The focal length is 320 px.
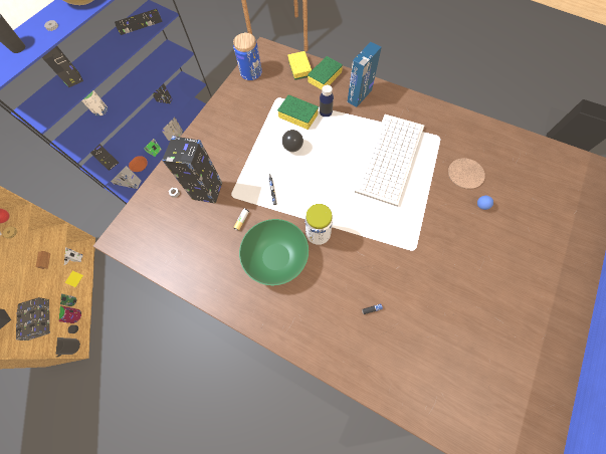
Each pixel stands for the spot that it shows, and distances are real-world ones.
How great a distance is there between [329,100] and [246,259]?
1.802 feet

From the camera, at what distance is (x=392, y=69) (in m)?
2.25

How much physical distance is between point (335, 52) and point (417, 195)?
183.1cm

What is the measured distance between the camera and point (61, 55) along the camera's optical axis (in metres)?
1.28

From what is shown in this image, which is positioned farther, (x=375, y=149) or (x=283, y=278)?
(x=375, y=149)

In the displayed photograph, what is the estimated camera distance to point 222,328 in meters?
1.61

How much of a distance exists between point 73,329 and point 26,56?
1252 millimetres

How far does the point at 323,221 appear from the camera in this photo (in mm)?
769

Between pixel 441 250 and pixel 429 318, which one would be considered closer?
pixel 429 318

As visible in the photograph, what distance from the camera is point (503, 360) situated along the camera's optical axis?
76.0 cm

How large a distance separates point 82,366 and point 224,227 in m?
1.30

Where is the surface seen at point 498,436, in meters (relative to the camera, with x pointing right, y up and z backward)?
(0.433, -0.464, -0.702)

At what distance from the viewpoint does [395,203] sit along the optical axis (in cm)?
90.8

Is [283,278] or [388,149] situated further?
[388,149]

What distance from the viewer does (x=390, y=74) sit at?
7.316ft

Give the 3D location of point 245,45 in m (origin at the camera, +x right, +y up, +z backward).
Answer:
(-0.182, 0.574, -1.005)

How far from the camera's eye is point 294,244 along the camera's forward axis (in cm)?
86.8

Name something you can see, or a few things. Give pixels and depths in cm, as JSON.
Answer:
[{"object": "keyboard", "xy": [390, 160], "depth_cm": 96.2}, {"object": "sponge", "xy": [297, 111], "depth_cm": 101.4}, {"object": "bottle", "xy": [326, 101], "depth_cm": 98.6}]
